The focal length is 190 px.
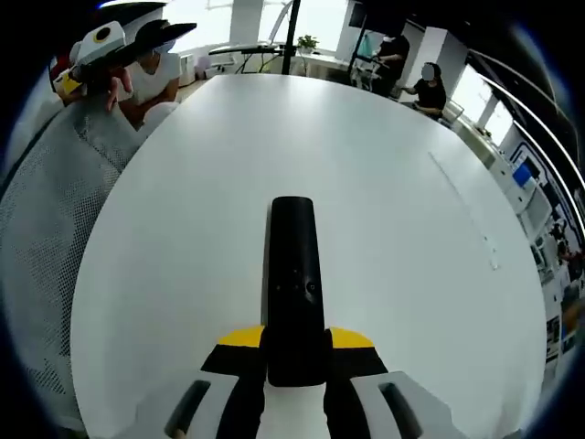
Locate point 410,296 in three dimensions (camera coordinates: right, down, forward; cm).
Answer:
(11.1, 5.9, 15.1)

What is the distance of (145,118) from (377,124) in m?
0.893

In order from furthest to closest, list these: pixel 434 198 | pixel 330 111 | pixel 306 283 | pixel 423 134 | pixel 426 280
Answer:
pixel 423 134, pixel 330 111, pixel 434 198, pixel 426 280, pixel 306 283

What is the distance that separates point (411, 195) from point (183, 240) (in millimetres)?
282

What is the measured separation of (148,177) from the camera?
0.182 m

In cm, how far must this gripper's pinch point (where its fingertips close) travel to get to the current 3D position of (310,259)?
3.8

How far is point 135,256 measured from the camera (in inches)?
5.20

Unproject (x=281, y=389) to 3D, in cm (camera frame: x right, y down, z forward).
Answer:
(-0.8, 10.7, 10.1)

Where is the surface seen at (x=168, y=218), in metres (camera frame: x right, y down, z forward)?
(-0.120, -0.015, 0.158)

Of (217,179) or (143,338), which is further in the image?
(217,179)

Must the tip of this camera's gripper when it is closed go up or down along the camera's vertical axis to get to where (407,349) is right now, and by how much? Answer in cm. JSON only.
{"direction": "down", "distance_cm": 4.5}

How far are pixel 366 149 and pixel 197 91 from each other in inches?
18.29

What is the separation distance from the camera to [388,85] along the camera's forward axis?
1.460 meters

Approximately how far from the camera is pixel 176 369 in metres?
0.094

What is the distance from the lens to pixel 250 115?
28.7 cm

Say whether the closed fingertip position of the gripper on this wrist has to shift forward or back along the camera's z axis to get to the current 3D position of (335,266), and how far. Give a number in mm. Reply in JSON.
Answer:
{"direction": "forward", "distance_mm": 30}

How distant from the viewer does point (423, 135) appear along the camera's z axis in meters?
0.411

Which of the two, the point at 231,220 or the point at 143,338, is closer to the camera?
the point at 143,338

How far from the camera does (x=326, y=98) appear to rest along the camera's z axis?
403 millimetres

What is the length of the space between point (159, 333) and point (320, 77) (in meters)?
2.653

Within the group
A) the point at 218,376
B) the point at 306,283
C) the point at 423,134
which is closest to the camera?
the point at 218,376

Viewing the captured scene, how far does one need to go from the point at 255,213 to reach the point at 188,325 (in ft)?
0.370

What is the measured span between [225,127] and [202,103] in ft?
0.509

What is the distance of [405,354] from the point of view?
4.76 inches

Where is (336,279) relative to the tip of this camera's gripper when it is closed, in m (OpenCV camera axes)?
(0.024, -0.018, 0.024)

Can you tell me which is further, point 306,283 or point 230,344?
point 306,283

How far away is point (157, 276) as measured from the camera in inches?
5.05
